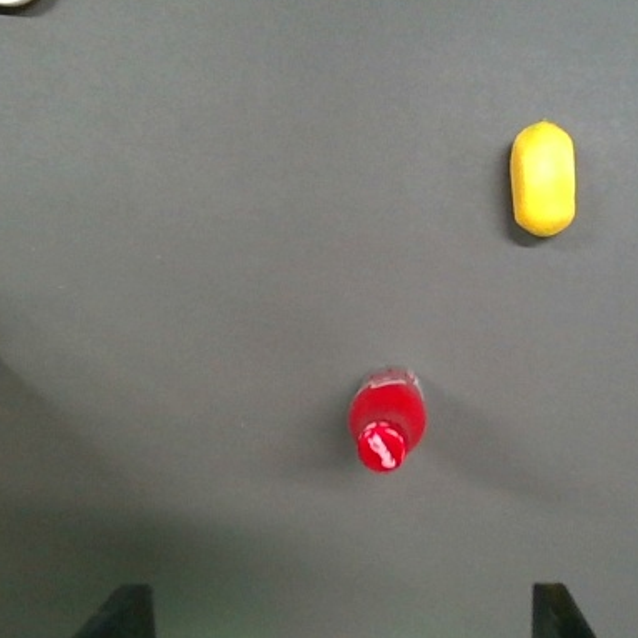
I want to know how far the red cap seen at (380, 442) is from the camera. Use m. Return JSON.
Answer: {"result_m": 0.353}
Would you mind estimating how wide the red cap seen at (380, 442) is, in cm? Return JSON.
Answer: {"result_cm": 2.8}
